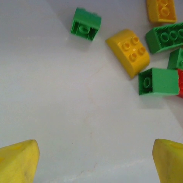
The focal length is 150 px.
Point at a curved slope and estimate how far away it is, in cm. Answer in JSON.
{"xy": [128, 51], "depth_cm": 19.0}
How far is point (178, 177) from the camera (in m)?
0.067
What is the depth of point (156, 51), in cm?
20.8
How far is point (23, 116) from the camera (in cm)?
16.5
